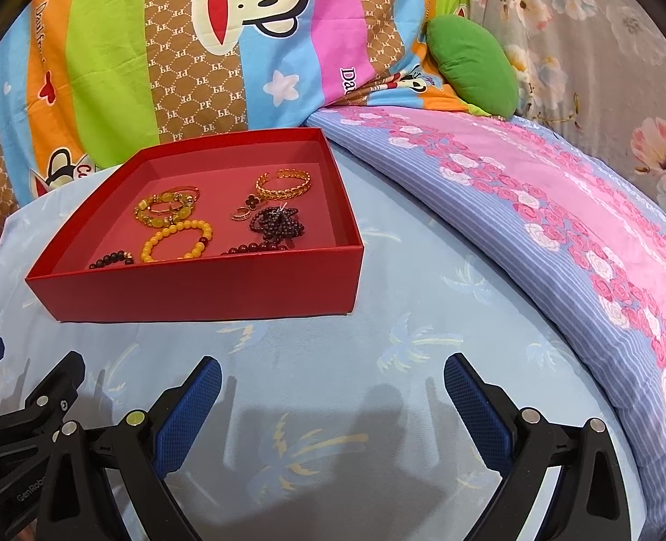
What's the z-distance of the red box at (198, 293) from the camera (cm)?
Around 13.4 centimeters.
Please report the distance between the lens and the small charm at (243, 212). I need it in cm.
Around 24.2 centimeters.
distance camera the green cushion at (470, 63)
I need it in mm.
Around 502 millimeters.
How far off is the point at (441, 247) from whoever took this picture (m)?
Around 0.218 meters.
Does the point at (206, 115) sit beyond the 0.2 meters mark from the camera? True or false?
True.
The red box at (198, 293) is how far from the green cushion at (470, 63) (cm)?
Around 79.2 centimeters.
